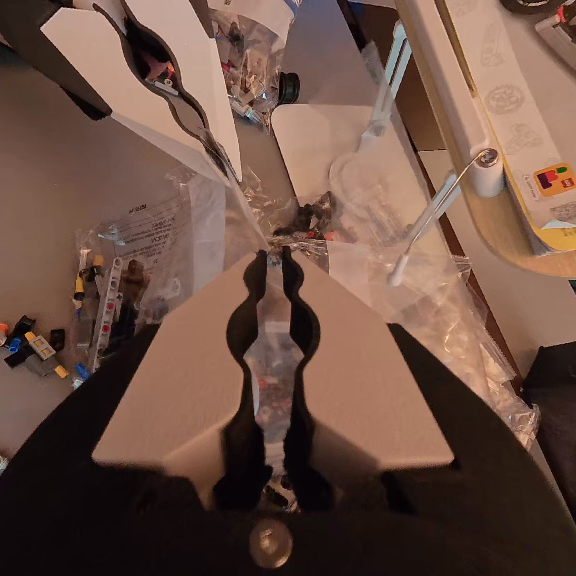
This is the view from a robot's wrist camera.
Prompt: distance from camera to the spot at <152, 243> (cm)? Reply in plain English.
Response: The spot at <152, 243> sits about 30.7 cm away.

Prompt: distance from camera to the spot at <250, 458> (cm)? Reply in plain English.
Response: The spot at <250, 458> sits about 26.6 cm away.

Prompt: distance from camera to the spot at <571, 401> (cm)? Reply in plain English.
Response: The spot at <571, 401> sits about 36.0 cm away.

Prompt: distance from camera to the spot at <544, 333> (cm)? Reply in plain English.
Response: The spot at <544, 333> sits about 44.8 cm away.

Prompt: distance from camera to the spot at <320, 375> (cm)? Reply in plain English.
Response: The spot at <320, 375> sits about 8.0 cm away.

